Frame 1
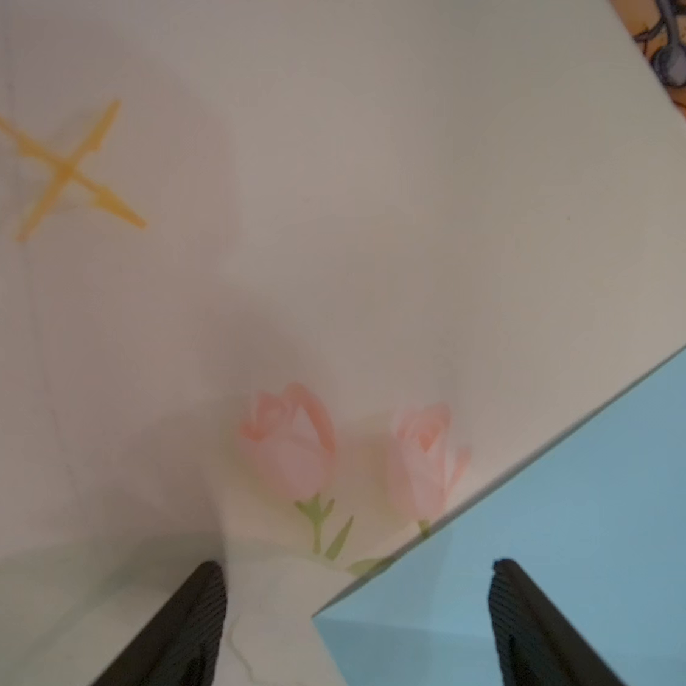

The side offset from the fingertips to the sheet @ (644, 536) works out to 9.9 cm to the right.
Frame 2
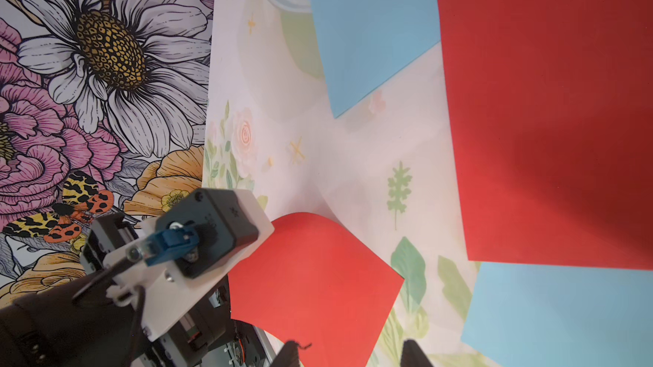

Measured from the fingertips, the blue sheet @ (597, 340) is 12.4 cm away.
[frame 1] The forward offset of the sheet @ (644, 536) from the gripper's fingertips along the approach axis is 3.9 cm.
